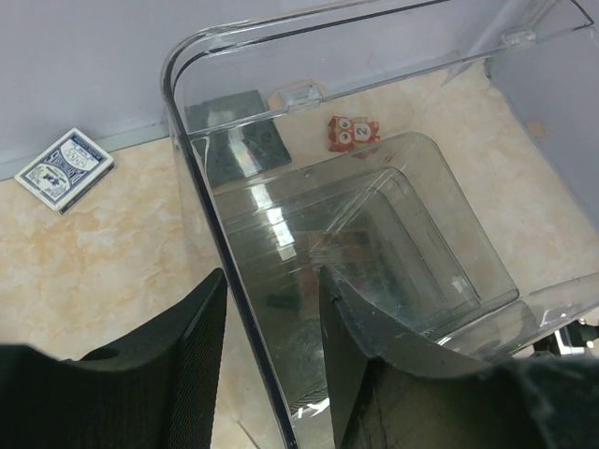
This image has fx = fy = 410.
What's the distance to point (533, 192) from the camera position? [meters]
Around 0.604 m

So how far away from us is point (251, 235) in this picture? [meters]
Around 0.469 m

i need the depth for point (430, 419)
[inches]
Around 2.0 in

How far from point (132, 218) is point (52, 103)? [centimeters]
Around 15.2 cm

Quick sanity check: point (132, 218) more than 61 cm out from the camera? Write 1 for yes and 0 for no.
0

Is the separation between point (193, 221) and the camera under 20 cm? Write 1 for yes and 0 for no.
0

